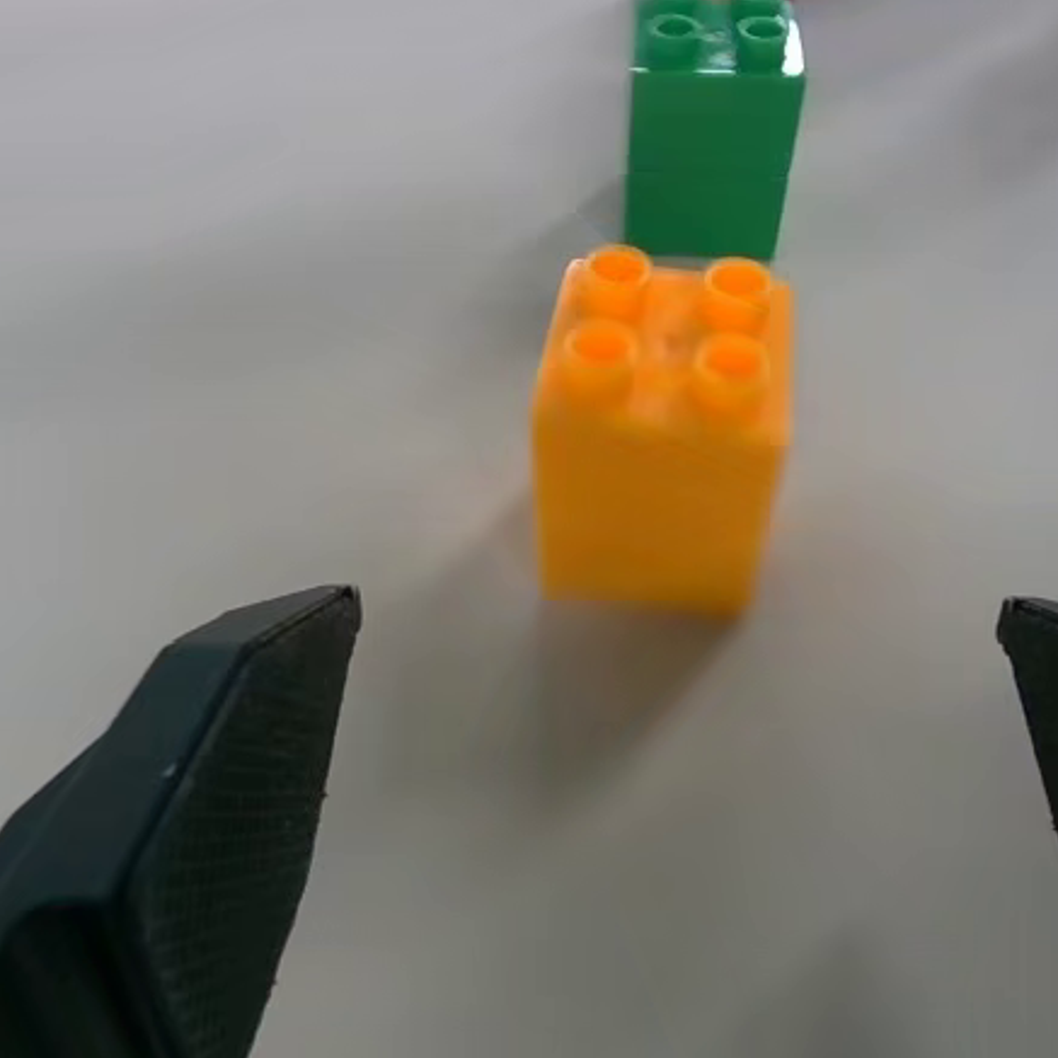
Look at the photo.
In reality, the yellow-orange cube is 3.1 cm wide.
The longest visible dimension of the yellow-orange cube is 4.8 cm.
